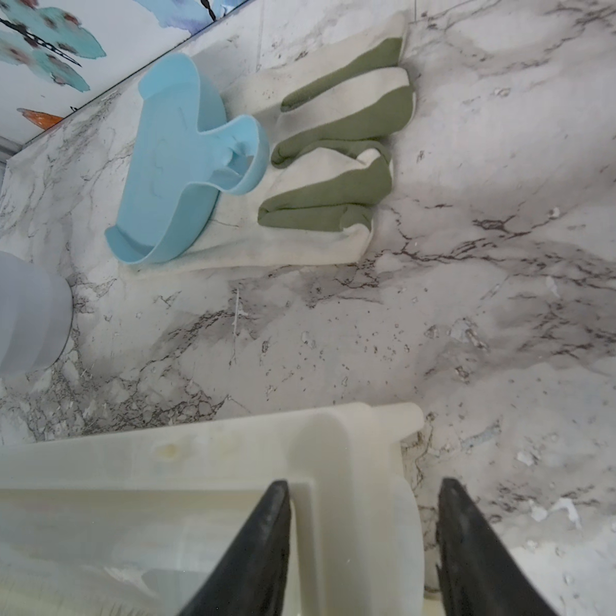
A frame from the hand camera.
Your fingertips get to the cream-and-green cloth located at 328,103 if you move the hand 0.7 in to the left, 3.8 in up and 6.4 in forward.
